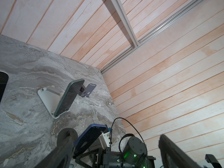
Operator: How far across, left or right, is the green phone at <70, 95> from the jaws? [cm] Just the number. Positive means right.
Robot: -15.1
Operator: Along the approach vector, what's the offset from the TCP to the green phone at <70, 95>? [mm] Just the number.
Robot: 211
